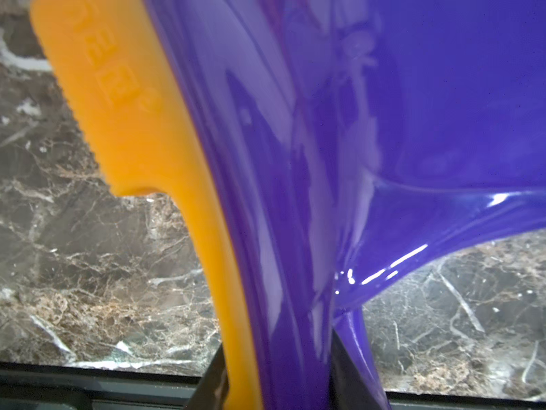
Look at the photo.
**Question:** I want to know how far the surface at (112,353) is from the surface at (68,232). (in centimeters) Leave out the unit.
**Answer:** 8.3

**Question:** I want to know how far the surface at (345,58) is from the surface at (542,219). (in centimeters) Leave out the unit.
**Answer:** 12.2

**Question:** I want to know how far the surface at (479,373) is from the surface at (543,312). (in centimeters) Leave out the unit.
**Answer:** 4.8

